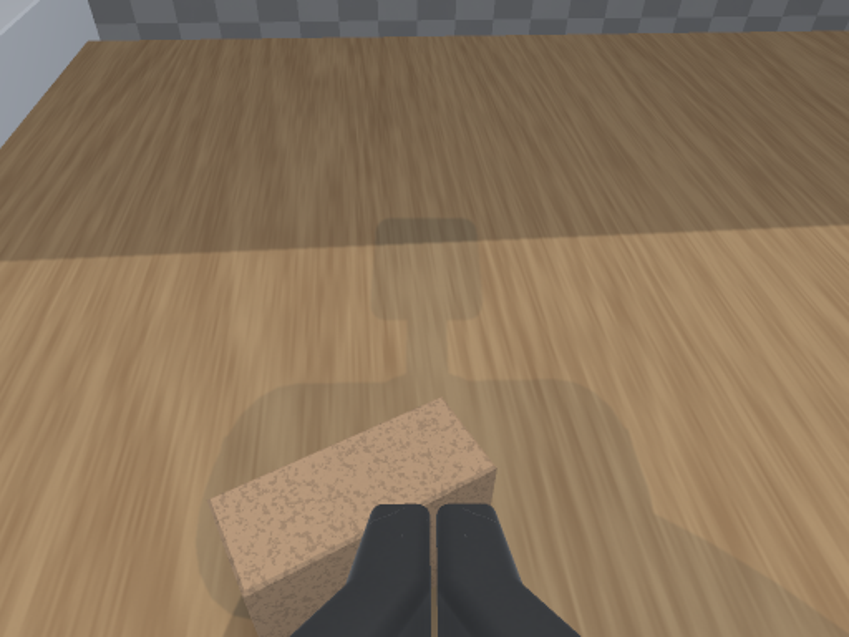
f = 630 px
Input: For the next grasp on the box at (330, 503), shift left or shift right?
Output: left
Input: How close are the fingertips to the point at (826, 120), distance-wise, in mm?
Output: 444
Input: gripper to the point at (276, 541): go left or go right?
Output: left
